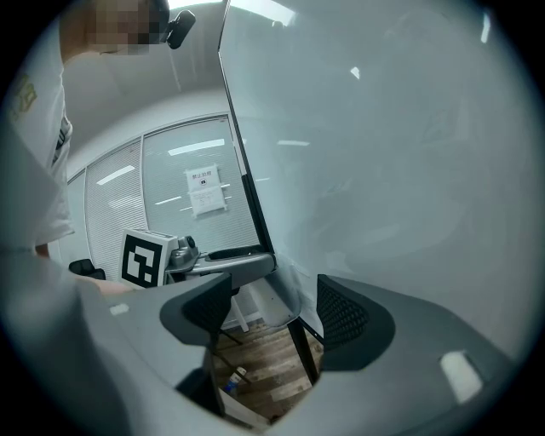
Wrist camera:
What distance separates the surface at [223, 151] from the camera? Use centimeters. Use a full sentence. The surface at [223, 151] appears at a camera distance of 123.1 cm.
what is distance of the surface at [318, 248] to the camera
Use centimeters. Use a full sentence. Relative to the camera, the surface at [318, 248] sits at a depth of 12.4 cm.
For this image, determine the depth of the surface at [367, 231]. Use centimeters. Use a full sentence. In camera coordinates, the surface at [367, 231] has a depth of 7.2 cm.
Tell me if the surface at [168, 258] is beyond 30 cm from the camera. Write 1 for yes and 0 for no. 0
